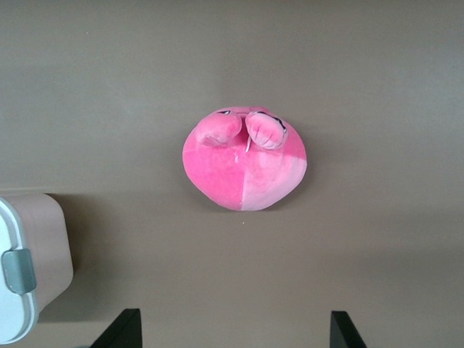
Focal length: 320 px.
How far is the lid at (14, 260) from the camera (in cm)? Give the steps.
Physical span ≈ 19.7 cm
Edge pixels: (14, 211), (14, 341)
Span in pixels = 341 - 211 = 130 px
Depth = focal length * physical span / span in pixels = 320 * 19.7 / 130 = 48.5 cm
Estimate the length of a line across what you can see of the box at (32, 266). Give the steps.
Physical span ≈ 21.7 cm
Edge pixels: (32, 194), (32, 328)
Span in pixels = 328 - 194 = 134 px
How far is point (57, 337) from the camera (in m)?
0.644
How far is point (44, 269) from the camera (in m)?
0.515
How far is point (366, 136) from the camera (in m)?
0.547
